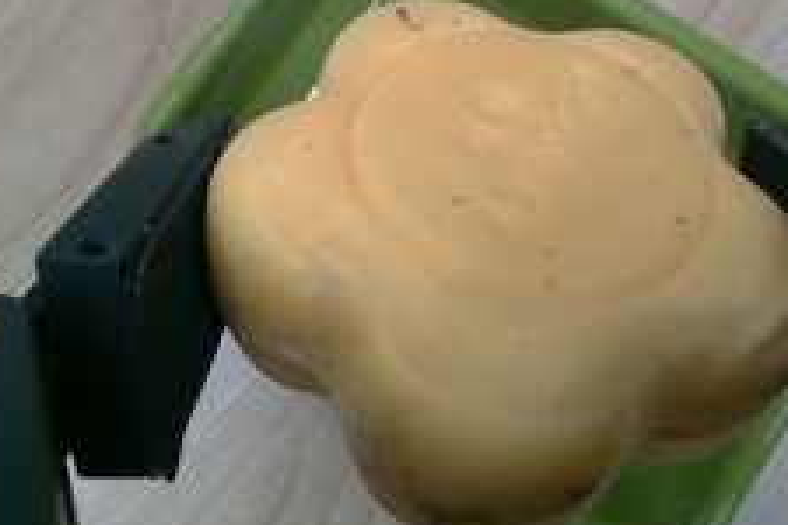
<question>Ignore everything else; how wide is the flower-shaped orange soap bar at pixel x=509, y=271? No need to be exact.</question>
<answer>5 cm.</answer>
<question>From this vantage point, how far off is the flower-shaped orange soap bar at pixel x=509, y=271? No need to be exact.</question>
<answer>7 cm.</answer>
